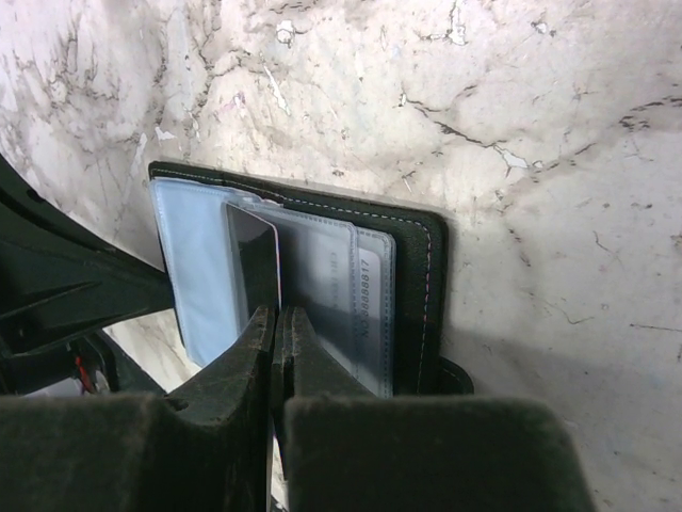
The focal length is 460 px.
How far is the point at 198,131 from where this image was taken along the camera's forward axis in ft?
0.62

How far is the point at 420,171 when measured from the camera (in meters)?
0.12

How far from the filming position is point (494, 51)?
0.10m

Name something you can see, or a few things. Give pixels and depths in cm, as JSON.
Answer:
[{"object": "dark credit card", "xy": [253, 257], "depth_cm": 17.1}]

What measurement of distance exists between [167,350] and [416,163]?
8.73 inches

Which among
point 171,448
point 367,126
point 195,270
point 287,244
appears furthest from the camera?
point 195,270

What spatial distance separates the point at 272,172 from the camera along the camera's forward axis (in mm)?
164

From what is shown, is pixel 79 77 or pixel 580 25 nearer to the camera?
pixel 580 25

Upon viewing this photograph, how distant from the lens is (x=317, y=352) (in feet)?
0.33

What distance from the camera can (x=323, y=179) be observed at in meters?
0.15

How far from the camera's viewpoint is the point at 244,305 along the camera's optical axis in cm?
18.5

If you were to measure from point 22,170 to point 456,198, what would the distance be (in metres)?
0.46

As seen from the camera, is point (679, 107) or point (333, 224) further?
point (333, 224)

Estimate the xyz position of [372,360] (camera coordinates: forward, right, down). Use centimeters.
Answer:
(14.2, 0.9, 3.2)

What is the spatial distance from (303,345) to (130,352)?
28.5cm

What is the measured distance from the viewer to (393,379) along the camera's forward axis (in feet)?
0.46

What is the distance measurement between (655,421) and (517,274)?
0.04 meters

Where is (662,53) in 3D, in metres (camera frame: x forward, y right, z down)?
(0.083, 0.055, -0.035)
